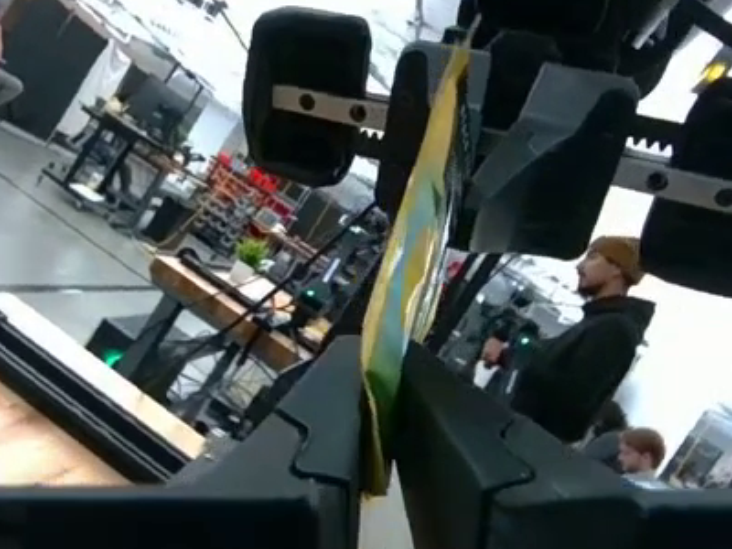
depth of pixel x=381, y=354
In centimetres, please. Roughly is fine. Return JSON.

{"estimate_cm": 9}

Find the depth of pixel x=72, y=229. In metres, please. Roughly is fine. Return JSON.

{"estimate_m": 4.59}

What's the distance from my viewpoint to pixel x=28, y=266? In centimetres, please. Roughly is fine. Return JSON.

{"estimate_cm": 340}

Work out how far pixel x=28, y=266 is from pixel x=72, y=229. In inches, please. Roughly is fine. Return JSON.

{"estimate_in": 50}

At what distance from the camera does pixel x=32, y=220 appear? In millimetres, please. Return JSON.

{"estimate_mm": 4234}

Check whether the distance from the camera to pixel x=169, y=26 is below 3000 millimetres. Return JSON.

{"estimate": false}

